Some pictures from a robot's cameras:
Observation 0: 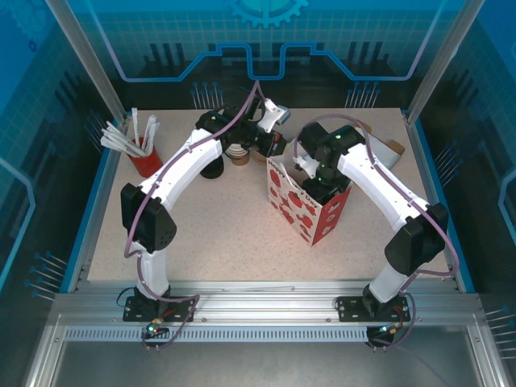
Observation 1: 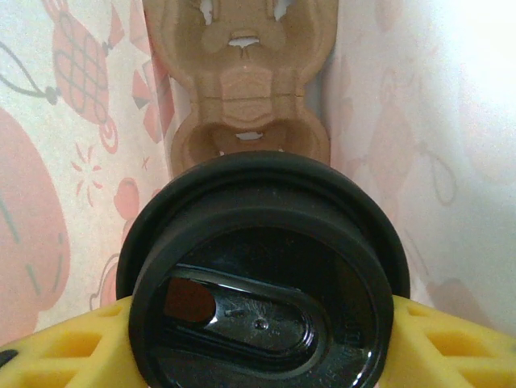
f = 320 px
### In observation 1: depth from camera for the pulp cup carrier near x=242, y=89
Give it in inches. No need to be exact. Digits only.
8

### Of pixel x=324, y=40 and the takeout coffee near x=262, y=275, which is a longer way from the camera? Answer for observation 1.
pixel x=324, y=40

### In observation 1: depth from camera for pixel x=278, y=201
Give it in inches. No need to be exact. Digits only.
3

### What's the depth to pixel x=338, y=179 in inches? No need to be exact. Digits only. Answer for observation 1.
3

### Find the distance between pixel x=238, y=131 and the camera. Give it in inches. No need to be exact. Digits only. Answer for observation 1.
9

